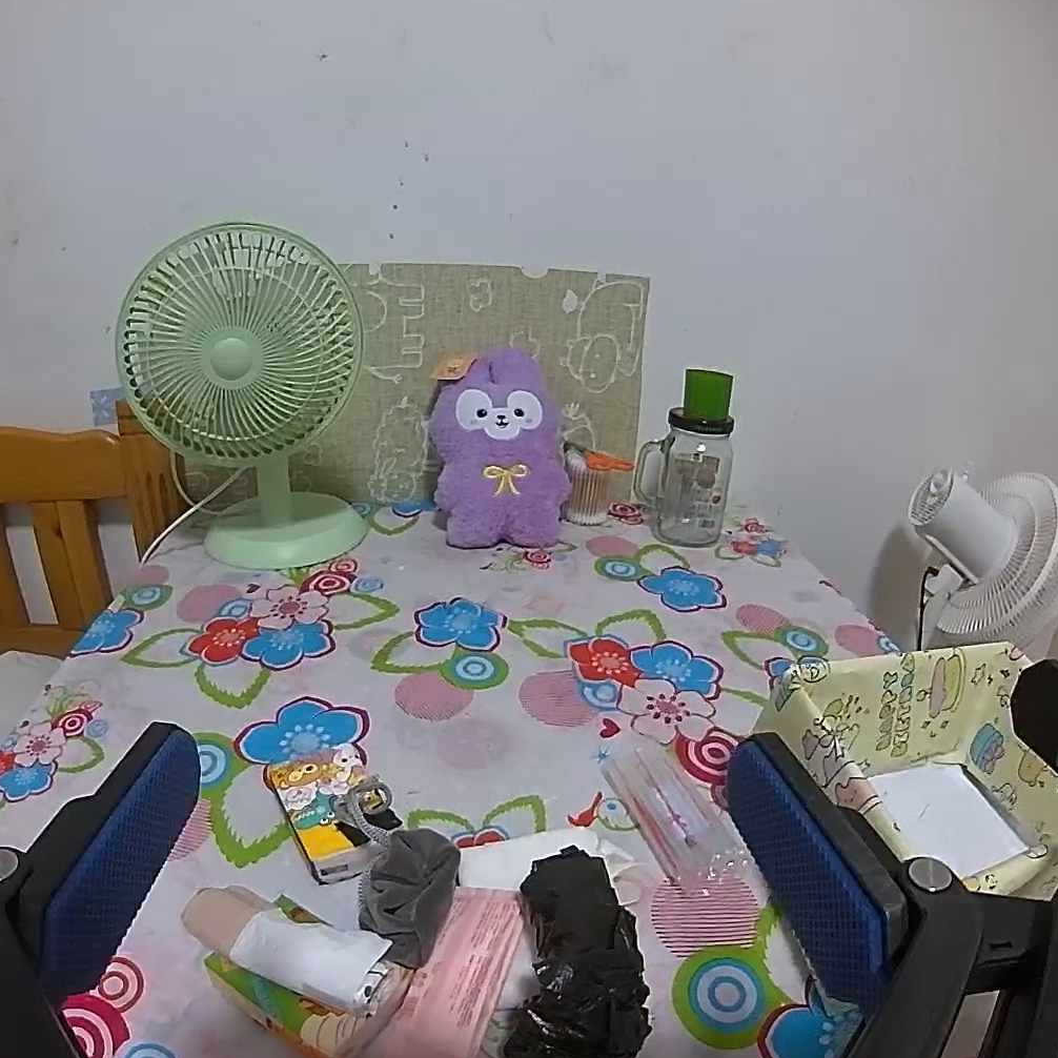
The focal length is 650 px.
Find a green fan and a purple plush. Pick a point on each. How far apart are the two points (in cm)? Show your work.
Green fan: at (241, 324), depth ≈ 48.1 cm
Purple plush: at (504, 481), depth ≈ 65.1 cm
Gap in the image plane ≈ 24.8 cm
Depth gap = 65.1 - 48.1 = 17.0 cm
Total distance = sqrt(gap in the image plane^2 + depth gap^2) = sqrt(24.8^2 + 17.0^2) = 30.1 cm
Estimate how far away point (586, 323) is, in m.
0.725
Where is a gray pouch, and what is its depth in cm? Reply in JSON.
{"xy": [410, 884], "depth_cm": 24.0}
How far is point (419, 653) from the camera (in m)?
0.488
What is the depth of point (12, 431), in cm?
68.5
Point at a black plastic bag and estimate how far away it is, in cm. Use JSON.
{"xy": [580, 1032], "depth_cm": 18.6}
